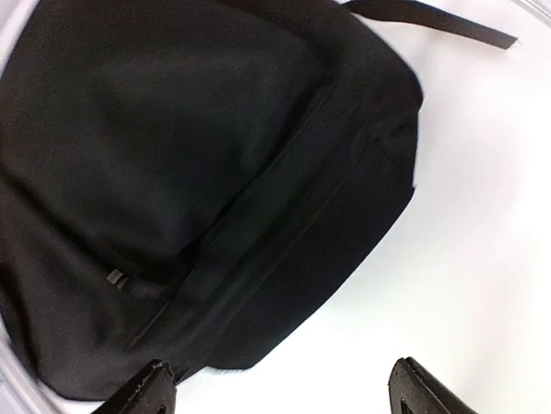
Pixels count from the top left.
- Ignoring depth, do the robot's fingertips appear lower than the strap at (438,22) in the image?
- yes
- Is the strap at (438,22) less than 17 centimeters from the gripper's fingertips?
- no
